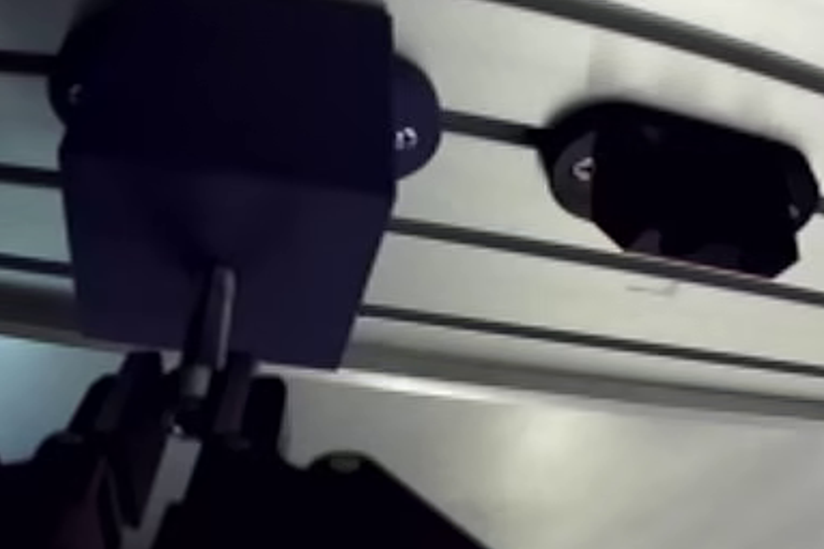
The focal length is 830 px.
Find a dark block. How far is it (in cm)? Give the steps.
Pixel: (224, 153)
Edges: (62, 149), (393, 190)
Apparent span = √((393 − 62)² + (190 − 149)²) = 334 px
Physical span ≈ 7.3 cm
Distance = focal length × physical span / apparent span = 830 × 7.3 / 334 = 18.1 cm
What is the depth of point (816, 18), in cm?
20.7
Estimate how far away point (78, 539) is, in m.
0.114
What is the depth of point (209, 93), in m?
0.185
